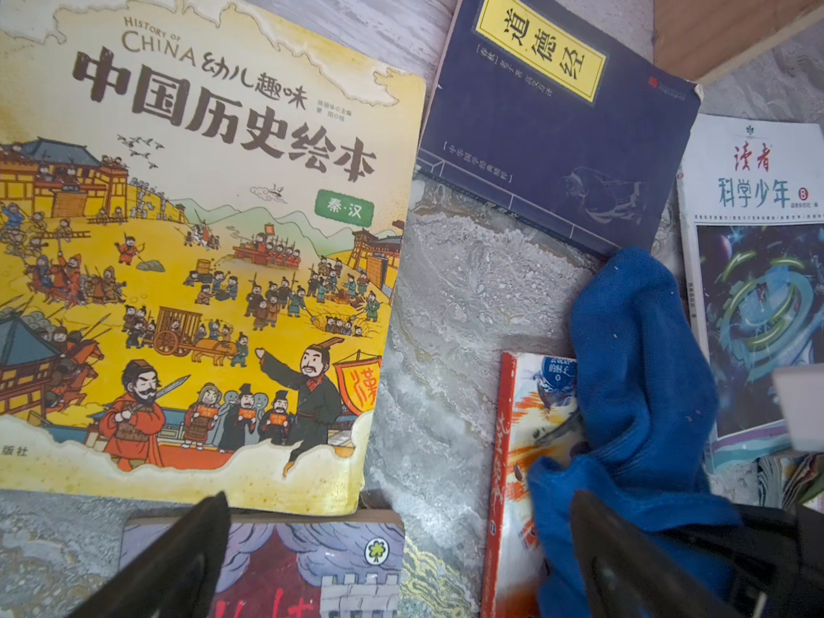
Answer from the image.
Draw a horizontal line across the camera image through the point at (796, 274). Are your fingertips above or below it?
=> below
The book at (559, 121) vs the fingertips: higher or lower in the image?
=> higher
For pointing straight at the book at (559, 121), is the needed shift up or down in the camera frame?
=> up
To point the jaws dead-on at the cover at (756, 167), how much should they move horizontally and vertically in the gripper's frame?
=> 30.7 centimetres to the right; 5.3 centimetres up
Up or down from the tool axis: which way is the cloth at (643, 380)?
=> down
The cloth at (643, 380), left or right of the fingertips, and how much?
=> 15.0 centimetres to the right
